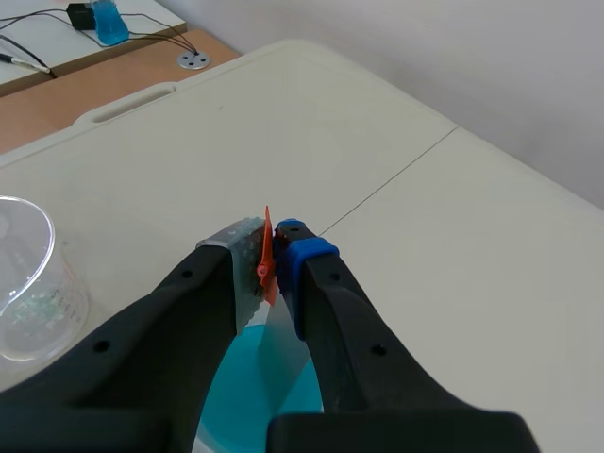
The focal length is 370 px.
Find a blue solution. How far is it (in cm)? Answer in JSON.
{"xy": [111, 30], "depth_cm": 82.4}
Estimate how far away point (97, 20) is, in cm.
81.4
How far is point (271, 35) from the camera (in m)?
0.781
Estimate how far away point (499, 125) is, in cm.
55.1
